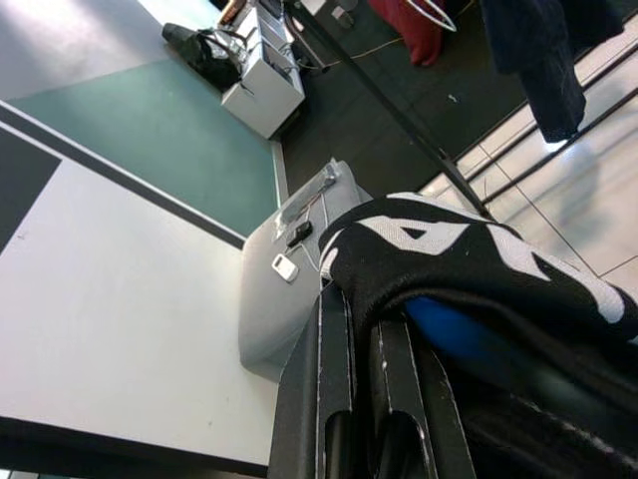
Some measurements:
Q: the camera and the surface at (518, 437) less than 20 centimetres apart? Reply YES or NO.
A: YES
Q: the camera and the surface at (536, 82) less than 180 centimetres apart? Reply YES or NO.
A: YES
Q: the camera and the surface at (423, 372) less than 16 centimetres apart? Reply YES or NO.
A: YES
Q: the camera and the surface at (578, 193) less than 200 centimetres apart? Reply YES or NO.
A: YES
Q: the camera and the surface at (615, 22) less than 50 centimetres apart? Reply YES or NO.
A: NO
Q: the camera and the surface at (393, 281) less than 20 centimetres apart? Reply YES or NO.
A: YES
